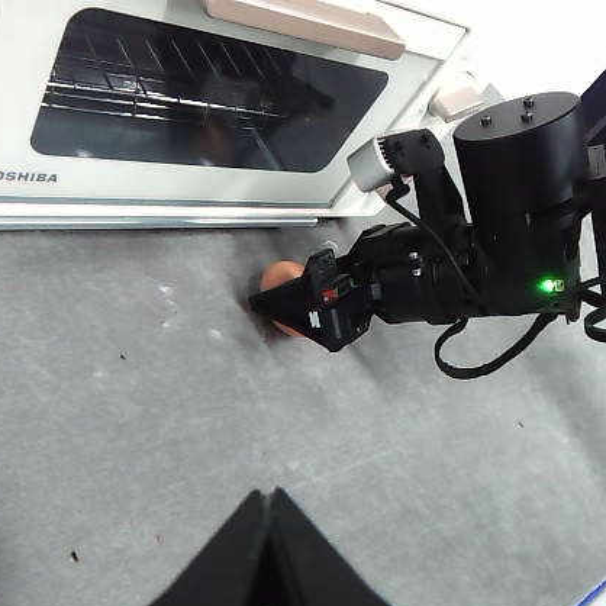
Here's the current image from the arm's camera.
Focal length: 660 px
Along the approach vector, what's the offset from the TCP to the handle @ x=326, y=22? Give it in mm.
Roughly 256 millimetres

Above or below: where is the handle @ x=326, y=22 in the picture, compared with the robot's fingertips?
Above

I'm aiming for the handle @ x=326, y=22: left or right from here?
Right

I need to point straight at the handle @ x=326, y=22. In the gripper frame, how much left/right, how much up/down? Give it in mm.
Right: 27 millimetres and up: 107 millimetres

